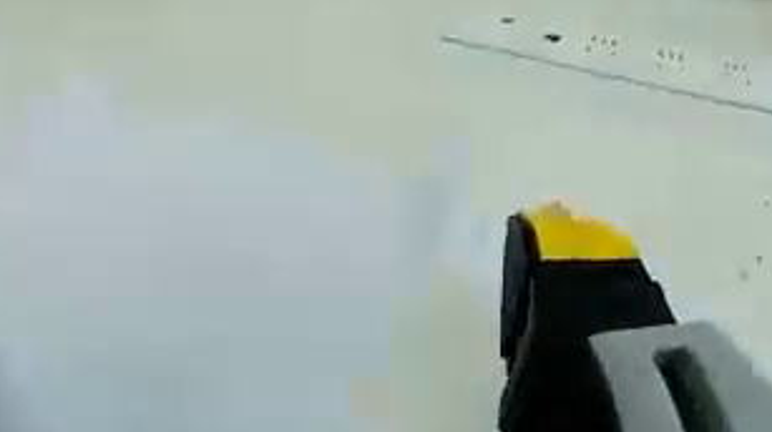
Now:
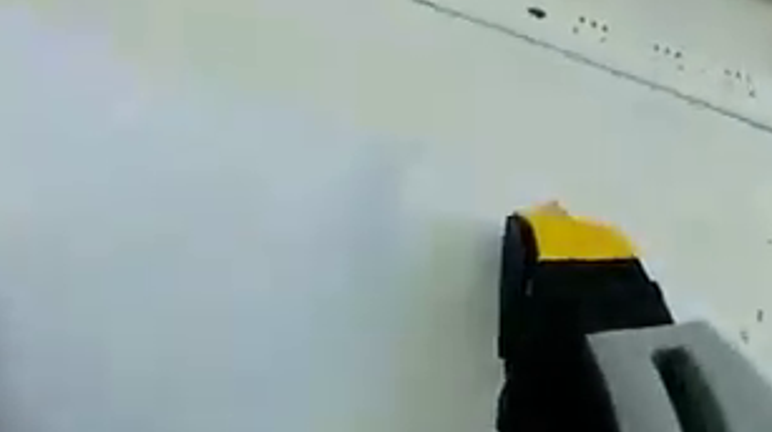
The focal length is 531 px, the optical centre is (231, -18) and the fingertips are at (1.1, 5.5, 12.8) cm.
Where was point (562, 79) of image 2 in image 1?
[581, 96]
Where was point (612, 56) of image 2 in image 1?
[624, 67]
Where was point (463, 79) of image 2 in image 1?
[489, 104]
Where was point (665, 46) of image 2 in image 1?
[670, 51]
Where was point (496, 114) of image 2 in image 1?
[519, 131]
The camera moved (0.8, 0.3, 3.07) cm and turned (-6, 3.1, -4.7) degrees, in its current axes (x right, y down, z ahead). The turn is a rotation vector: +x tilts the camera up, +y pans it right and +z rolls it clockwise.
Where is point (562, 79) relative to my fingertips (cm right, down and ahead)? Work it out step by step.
In image 1: (581, 96)
Lens distortion: too large to triangulate
Depth by eye ≈ 17.5 cm
Right of the camera ≈ 12.9 cm
Down from the camera ≈ 3.8 cm
From the fingertips = (right, down, depth) - fingertips = (12.9, 3.8, 17.5) - (1.1, 5.5, 12.8) = (11.8, -1.7, 4.7) cm
Would closing now pinch that exact spot? no
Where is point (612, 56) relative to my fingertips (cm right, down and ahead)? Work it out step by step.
In image 1: (624, 67)
Lens distortion: too large to triangulate
Depth by eye ≈ 18.8 cm
Right of the camera ≈ 16.8 cm
Down from the camera ≈ 3.3 cm
From the fingertips = (right, down, depth) - fingertips = (16.8, 3.3, 18.8) - (1.1, 5.5, 12.8) = (15.7, -2.2, 6.0) cm
Would closing now pinch that exact spot? no
